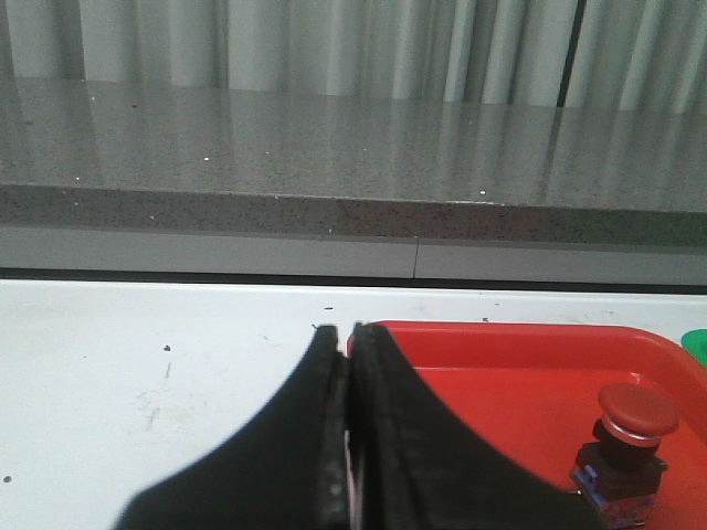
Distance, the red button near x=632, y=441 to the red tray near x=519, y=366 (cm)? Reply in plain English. Looks like 15.5cm.
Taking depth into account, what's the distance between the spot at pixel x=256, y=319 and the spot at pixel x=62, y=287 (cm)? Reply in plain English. That's roughly 19.3cm.
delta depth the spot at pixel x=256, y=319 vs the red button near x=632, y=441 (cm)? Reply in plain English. About 20.6cm.
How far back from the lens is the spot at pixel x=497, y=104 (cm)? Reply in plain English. About 113.2cm from the camera.
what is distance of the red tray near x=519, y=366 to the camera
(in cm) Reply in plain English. 42.9cm.
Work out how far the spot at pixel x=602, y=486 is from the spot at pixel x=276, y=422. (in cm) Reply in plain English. 27.5cm or so.
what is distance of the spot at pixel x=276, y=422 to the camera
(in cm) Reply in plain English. 7.9cm or so.
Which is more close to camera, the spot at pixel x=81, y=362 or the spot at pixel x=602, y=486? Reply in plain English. It looks like the spot at pixel x=602, y=486 is nearer.
